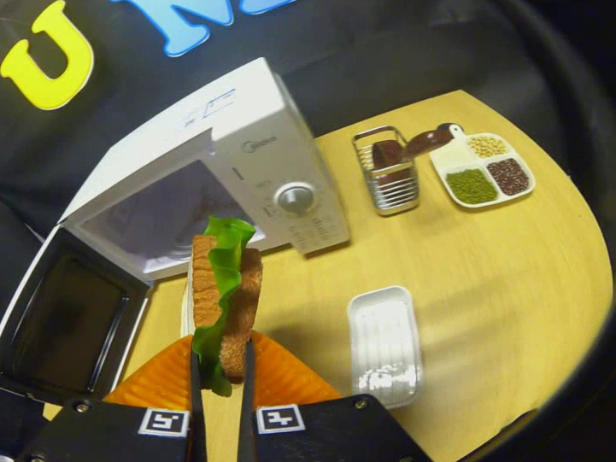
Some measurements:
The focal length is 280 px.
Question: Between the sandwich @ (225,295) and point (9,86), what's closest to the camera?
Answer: It's the sandwich @ (225,295).

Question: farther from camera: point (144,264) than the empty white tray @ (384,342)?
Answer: yes

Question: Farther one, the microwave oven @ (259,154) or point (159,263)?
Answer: Point (159,263) is the farther one.

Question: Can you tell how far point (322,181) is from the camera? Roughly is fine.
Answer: Point (322,181) sits about 315 millimetres away.

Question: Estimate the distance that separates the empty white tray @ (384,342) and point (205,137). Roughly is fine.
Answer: I'd say 344 millimetres.

